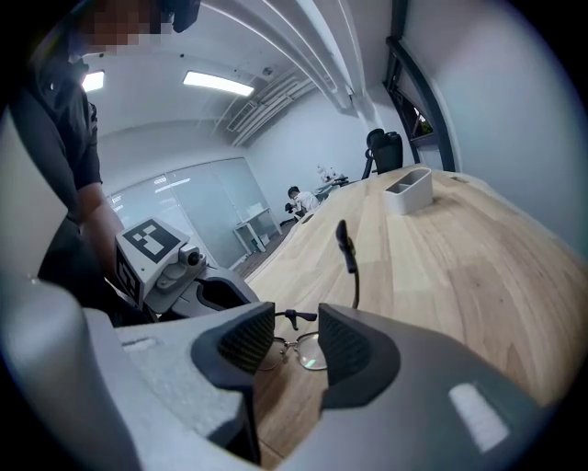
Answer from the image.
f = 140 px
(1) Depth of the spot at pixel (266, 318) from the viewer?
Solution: Estimated at 9 cm.
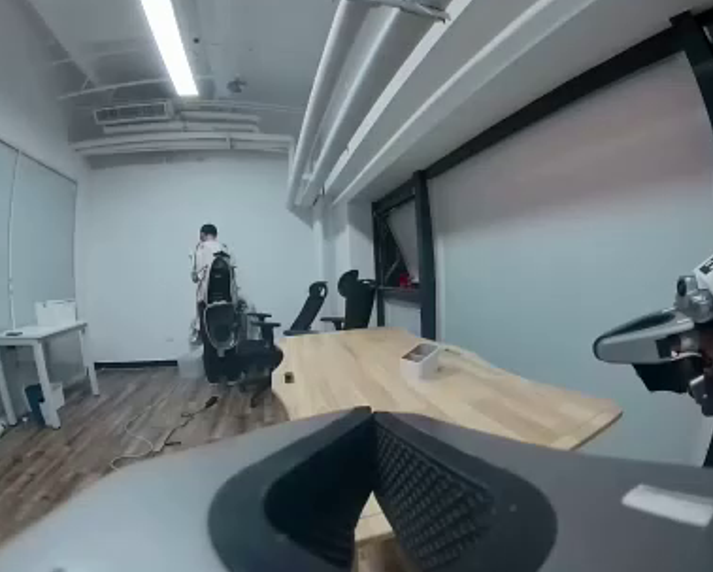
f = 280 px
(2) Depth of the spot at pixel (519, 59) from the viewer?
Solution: Estimated at 73 cm.
